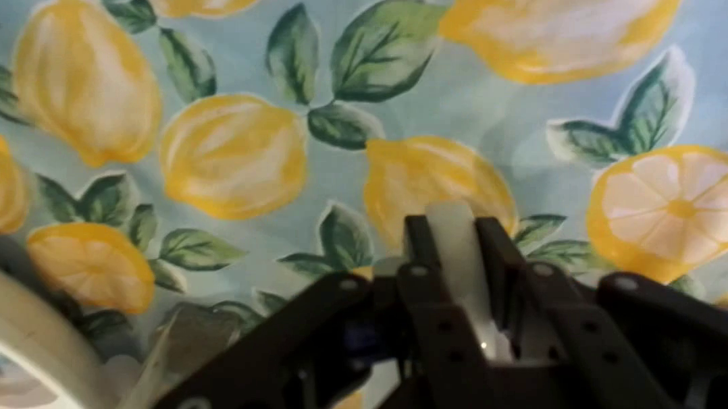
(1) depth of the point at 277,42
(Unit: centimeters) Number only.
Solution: 20.8
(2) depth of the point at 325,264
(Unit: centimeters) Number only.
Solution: 28.1
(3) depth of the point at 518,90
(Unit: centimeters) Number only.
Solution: 20.5
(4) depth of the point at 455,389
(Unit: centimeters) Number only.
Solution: 7.9
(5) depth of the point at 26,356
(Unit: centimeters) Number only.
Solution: 25.4
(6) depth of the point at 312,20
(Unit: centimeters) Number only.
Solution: 20.0
